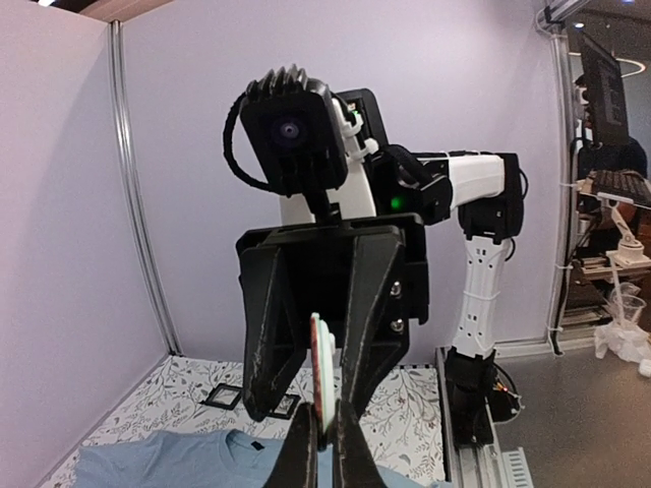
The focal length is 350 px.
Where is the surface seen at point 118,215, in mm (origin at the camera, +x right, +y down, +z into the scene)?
(-521, -63, 779)

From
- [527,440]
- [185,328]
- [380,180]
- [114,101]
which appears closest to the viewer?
[380,180]

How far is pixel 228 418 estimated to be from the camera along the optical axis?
0.62m

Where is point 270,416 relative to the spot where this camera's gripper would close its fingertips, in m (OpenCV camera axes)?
(-0.104, 0.297, 0.526)

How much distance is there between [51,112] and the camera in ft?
1.82

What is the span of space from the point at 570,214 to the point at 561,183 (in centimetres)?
6.7

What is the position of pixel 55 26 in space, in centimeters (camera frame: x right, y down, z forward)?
(-60.4, -48.1, 51.7)

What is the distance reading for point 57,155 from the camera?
1.916 ft

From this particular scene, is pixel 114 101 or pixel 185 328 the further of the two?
pixel 185 328

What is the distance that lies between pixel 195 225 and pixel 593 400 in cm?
96.8

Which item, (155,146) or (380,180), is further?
(155,146)

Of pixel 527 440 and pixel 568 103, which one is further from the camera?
pixel 568 103

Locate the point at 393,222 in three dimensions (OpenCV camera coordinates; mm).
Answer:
(36, -9, 174)

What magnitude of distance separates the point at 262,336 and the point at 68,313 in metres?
0.71

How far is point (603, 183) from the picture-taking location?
543 millimetres

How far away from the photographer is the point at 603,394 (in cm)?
48.5

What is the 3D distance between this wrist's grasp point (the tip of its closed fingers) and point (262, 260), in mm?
83

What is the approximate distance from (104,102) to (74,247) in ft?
1.23

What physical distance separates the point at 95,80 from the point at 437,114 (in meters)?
0.81

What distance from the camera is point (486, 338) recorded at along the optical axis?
48.8 cm

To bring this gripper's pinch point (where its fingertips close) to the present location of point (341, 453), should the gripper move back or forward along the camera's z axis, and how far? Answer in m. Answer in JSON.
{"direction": "back", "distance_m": 0.028}

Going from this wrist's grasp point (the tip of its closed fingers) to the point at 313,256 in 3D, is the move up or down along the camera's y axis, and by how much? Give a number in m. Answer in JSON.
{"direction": "up", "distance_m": 0.044}

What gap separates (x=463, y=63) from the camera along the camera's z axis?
595 mm

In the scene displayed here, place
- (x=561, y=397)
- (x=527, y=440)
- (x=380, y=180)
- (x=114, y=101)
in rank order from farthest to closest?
(x=114, y=101) > (x=561, y=397) > (x=527, y=440) > (x=380, y=180)

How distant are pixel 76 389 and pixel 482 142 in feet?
3.30

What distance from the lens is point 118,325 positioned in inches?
29.16

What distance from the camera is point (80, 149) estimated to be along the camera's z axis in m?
0.65
